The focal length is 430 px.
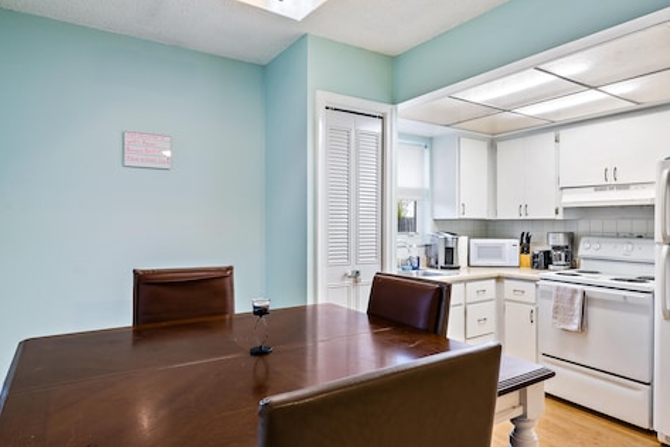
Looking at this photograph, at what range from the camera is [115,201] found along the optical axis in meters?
2.99

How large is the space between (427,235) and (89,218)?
2.78 m

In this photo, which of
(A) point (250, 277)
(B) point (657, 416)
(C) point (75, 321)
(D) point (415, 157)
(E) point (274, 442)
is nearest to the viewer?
(E) point (274, 442)

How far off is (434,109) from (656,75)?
1.37 m

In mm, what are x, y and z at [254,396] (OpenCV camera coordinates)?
(-199, 440, 1101)

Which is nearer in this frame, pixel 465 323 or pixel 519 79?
pixel 519 79

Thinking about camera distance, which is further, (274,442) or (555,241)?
(555,241)

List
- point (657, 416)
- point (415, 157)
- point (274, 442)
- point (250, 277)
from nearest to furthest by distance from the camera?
point (274, 442) → point (657, 416) → point (250, 277) → point (415, 157)

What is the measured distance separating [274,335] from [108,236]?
1821 mm

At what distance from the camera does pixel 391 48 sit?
309 centimetres

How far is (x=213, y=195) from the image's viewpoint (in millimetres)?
3318

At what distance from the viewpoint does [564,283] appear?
2.84 meters

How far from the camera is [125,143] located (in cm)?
302

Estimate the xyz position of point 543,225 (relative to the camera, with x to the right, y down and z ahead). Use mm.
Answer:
(1923, 21, 3776)

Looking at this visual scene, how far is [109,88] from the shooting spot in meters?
2.98

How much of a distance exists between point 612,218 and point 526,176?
0.78 m

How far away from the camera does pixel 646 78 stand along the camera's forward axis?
234 cm

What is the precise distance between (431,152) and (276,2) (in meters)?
2.42

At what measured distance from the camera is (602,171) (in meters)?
3.09

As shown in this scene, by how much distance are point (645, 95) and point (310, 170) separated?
88.6 inches

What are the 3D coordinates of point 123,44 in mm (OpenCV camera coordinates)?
(-1395, -1197, 3018)

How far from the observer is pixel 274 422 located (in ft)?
1.93

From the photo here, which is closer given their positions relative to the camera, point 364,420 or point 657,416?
point 364,420
